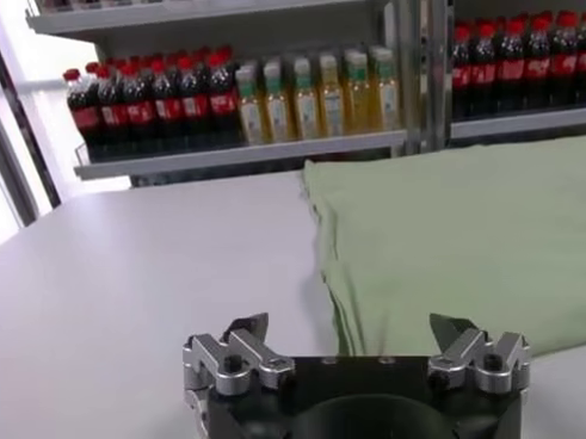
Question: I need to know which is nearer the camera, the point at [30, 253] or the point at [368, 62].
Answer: The point at [30, 253].

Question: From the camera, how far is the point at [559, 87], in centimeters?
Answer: 98.8 cm.

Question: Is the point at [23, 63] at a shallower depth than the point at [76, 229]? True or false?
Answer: False.

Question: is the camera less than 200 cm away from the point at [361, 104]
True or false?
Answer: True.

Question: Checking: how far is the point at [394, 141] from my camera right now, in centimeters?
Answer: 102.6 cm.

